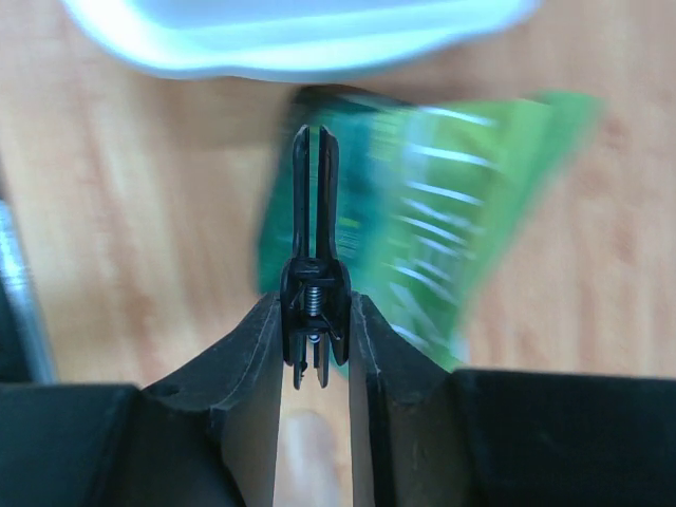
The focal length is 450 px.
does the camera sit more than 22 inches from the surface at (561, 67) Answer: no
From where this photo was taken, how far away is the thin black clip near (327, 211), in inches? Number only. Answer: 5.4
Camera-to-surface at (352, 293) range, in inches? Number only. Answer: 5.6
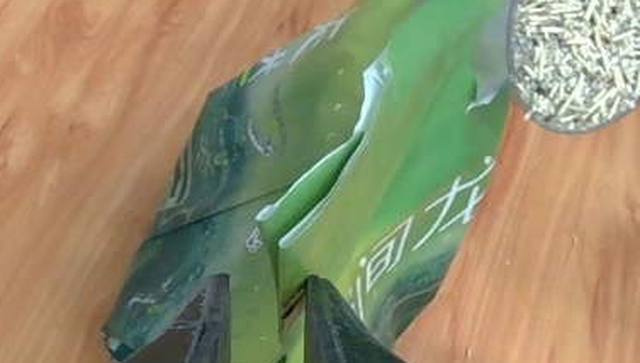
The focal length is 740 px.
does the camera sit more than 31 inches from the surface at (637, 243) Answer: no
From where this photo was taken, how far away is the surface at (56, 258), in inches? Number only. Answer: 16.5
Camera-to-surface at (476, 268) range, in inches? Number only. Answer: 19.0
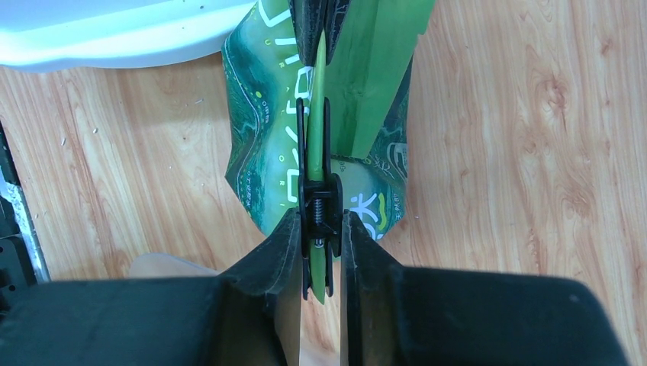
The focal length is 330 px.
does the camera sit more than 4 inches from the black spring clip near (318, 194) Answer: yes
From where this photo was taken, how far away is the surface at (624, 112), in inches? Number only. Answer: 13.6
Camera-to-surface at (266, 56) range, in inches? Number only. Answer: 7.4
